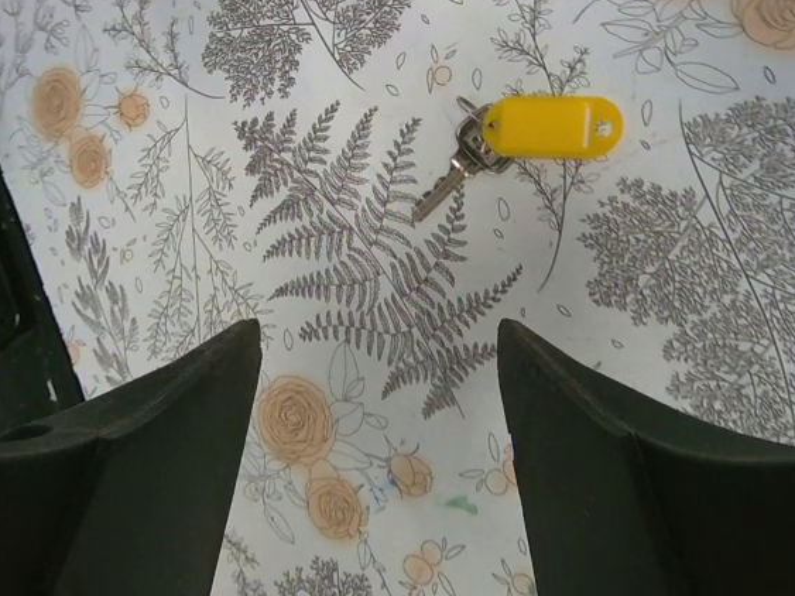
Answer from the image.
Query: I'm about to grab the yellow tag. How wide is it in cm? Use a full sentence.
Result: The yellow tag measures 2.1 centimeters across.
Query: What's the distance between the yellow tag near column 524, row 126 and the key near column 473, row 157 in cm? Use a full sentence.
Result: The real-world distance between the yellow tag near column 524, row 126 and the key near column 473, row 157 is approximately 2.2 centimeters.
Query: how big is the yellow tag lengthwise
[cm] Use a full sentence.
Result: Along its longest axis, the yellow tag measures 4.8 centimeters.
